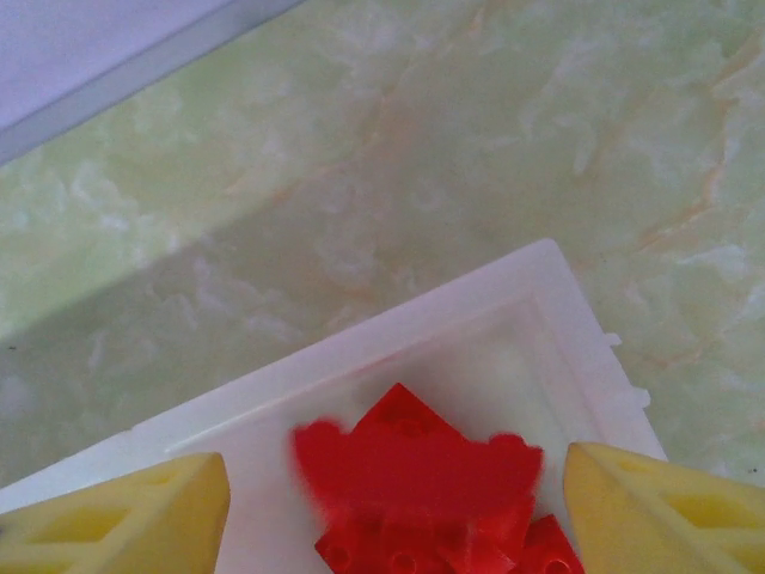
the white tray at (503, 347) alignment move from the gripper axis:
right 0.044 m and down 0.024 m
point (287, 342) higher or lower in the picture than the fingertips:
higher
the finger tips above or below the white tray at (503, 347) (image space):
below
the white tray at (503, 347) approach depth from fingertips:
0.085 m
